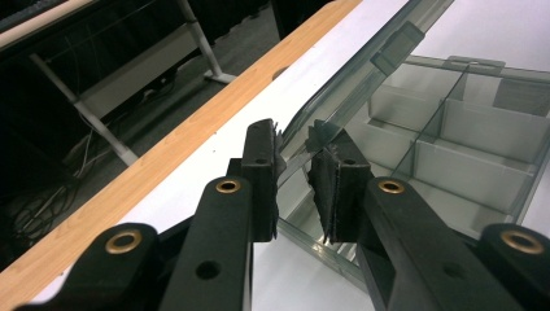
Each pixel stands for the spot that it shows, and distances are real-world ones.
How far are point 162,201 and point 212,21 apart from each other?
2.081m

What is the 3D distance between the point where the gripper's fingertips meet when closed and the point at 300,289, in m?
0.125

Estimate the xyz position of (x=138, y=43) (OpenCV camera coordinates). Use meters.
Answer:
(-0.772, -0.635, 1.578)

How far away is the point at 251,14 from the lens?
2323mm

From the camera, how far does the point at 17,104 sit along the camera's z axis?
1202 mm

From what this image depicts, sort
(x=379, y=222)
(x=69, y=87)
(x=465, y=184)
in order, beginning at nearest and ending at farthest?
(x=379, y=222) < (x=465, y=184) < (x=69, y=87)

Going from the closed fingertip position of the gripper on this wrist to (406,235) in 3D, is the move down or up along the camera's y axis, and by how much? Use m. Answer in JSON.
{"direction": "down", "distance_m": 0.020}

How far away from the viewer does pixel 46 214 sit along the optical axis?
55.98 inches

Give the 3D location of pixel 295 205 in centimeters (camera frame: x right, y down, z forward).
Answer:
(1.7, 4.1, 23.2)

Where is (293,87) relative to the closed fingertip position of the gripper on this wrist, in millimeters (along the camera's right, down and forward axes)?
(19, -81, 248)

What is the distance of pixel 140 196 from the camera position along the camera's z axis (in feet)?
1.080

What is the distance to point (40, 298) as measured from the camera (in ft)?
0.802

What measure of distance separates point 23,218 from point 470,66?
1945 millimetres

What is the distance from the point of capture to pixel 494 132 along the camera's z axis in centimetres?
19.8

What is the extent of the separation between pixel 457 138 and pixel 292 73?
0.725ft

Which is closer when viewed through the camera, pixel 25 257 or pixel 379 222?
pixel 379 222

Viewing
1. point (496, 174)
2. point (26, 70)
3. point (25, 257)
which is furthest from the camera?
point (26, 70)

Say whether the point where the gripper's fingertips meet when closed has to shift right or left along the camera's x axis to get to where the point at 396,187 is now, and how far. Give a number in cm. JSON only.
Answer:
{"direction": "right", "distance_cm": 2.6}

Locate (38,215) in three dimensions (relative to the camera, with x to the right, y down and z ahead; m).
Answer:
(-1.216, 0.309, 1.434)

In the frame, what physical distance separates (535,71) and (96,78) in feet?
5.596

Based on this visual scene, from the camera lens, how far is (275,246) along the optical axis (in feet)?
0.705

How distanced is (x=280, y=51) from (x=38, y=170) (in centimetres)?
137.8

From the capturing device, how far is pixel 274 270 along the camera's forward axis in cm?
20.2

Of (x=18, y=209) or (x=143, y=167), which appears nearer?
(x=143, y=167)

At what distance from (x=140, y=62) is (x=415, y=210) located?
5.720 feet

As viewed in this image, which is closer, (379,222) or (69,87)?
(379,222)

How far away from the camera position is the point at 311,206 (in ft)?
0.745
